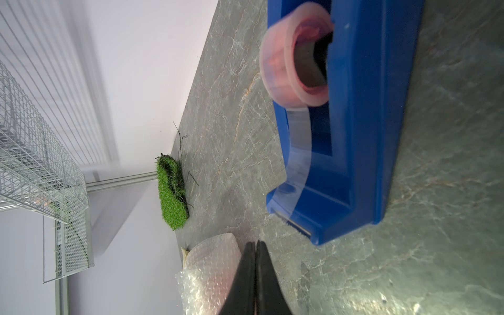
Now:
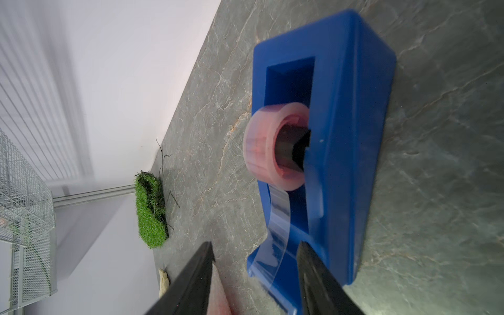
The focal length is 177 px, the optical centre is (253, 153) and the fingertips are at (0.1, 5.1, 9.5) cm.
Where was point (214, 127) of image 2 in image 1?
[229, 95]
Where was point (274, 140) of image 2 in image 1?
[292, 49]
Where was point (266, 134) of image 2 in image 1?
[283, 45]
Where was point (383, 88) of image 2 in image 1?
out of view
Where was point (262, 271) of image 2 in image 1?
[281, 203]
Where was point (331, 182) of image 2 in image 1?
[357, 79]
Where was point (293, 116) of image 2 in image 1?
[312, 27]
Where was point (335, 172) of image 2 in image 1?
[362, 70]
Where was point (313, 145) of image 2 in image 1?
[337, 37]
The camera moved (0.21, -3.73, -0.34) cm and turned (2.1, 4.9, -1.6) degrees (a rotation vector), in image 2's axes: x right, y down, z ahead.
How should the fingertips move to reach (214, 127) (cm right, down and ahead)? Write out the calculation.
Match in image 1: (229, 95)
Lens distortion: small, but non-square pixels can throw off triangulation
Depth: about 27.9 cm
Right of the camera: about -6.0 cm
Down from the camera: about -3.8 cm
From the fingertips = (right, down, depth) - fingertips = (-6.0, -3.8, 27.9) - (0.1, 5.1, 9.5) = (-6.1, -8.9, 18.4) cm
Between the fingers? no
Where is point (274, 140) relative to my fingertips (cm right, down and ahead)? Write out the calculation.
Match in image 1: (292, 49)
Lens distortion: small, but non-square pixels can throw off triangulation
Depth: about 8.9 cm
Right of the camera = (x - centre x) * depth / focal length = (274 - 253) * 8.9 / 177 = 1.1 cm
Down from the camera = (y - centre y) * depth / focal length = (140 - 153) * 8.9 / 177 = -0.7 cm
From the fingertips = (right, down, depth) - fingertips = (1.1, -0.7, 8.9) - (0.1, 5.1, 9.5) = (1.0, -5.8, -0.6) cm
Between the fingers? no
